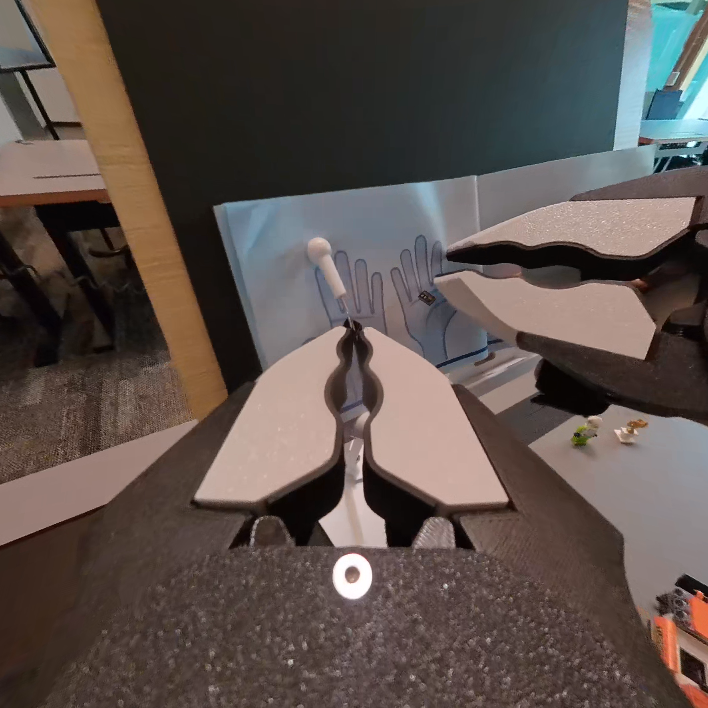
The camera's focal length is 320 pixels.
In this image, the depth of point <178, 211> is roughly 11.7 centimeters.
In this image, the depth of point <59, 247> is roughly 133.3 centimeters.
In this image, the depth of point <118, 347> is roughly 146.2 centimeters.
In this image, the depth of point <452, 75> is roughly 14.9 centimeters.
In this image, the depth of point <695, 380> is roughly 10.0 centimeters.
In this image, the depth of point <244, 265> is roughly 13.1 centimeters.
